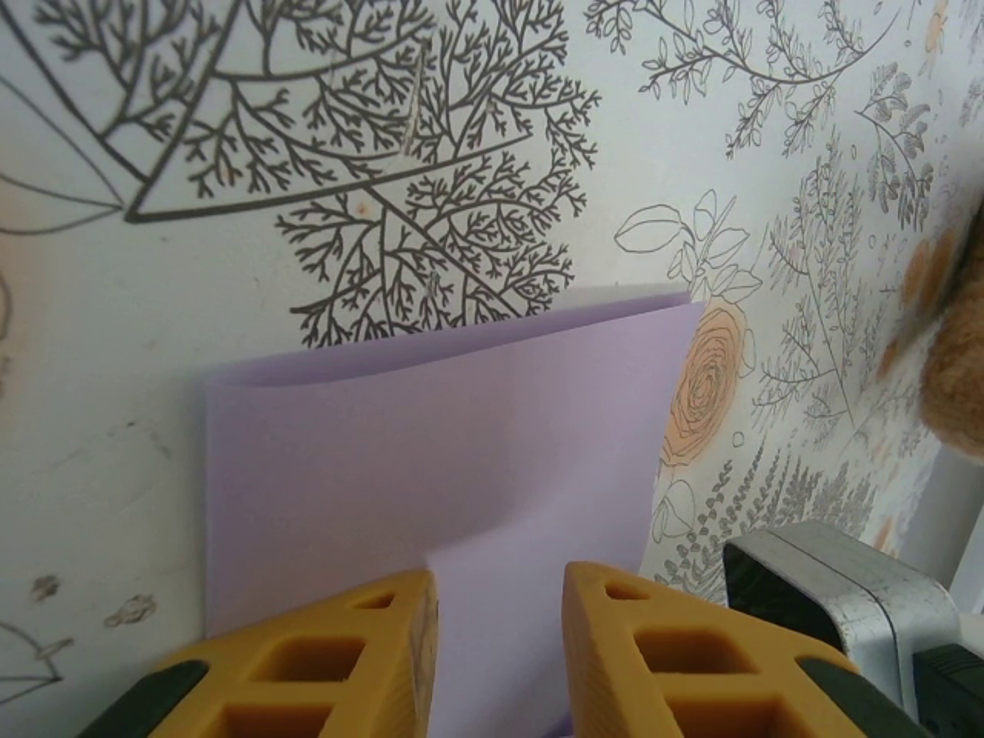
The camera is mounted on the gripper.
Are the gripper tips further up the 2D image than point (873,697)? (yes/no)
yes
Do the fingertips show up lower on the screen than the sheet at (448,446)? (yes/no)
yes
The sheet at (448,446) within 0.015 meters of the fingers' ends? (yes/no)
no
